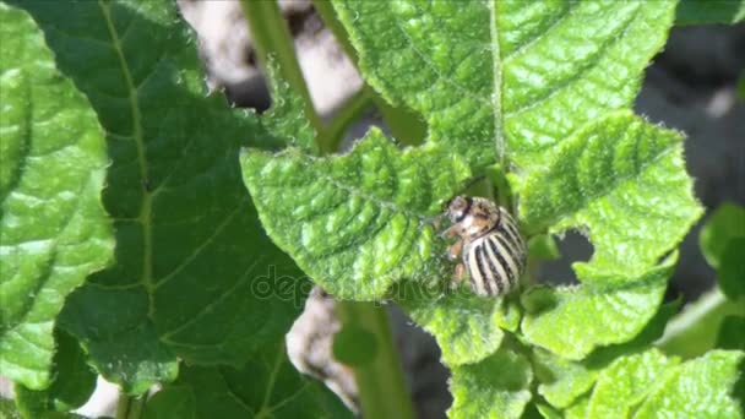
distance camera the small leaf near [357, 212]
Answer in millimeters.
190 millimeters
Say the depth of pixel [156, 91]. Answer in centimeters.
20.3 centimeters
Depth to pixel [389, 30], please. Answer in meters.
0.194 meters
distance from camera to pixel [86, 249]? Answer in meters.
0.189 meters
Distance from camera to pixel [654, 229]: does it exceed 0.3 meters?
No
